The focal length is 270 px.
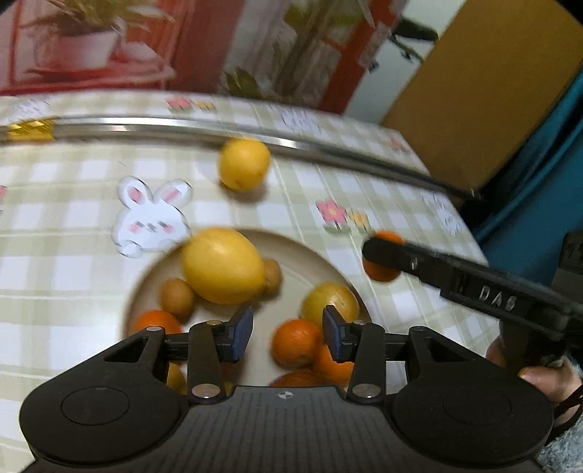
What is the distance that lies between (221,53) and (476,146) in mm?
634

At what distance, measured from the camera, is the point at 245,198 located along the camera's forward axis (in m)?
0.28

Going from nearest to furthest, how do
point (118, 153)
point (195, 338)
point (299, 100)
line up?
1. point (195, 338)
2. point (118, 153)
3. point (299, 100)

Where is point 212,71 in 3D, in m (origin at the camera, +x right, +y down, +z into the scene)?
(-0.171, -0.406, 0.522)

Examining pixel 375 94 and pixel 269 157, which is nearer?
pixel 269 157

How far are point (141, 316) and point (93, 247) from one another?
9.0 centimetres

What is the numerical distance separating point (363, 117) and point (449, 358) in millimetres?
1173

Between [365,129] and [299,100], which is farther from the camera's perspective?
[299,100]

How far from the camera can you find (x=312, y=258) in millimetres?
242

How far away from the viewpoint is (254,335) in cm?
20.1

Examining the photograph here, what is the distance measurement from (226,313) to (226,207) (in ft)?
0.37

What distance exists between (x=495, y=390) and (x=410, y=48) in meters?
1.05

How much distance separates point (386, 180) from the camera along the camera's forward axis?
426 millimetres

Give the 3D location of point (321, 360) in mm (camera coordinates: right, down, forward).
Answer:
(24, 76, 169)

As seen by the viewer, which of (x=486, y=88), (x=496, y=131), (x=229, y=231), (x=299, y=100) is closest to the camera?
(x=229, y=231)

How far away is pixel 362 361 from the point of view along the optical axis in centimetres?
7.5

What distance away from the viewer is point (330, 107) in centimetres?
70.5

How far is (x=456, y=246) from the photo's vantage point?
1.319 ft

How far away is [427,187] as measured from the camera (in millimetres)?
473

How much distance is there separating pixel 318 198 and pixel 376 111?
0.95 meters

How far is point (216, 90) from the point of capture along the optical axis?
0.57 metres

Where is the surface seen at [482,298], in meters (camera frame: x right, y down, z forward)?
(0.101, 0.027, 0.112)

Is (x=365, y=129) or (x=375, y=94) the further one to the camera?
(x=375, y=94)
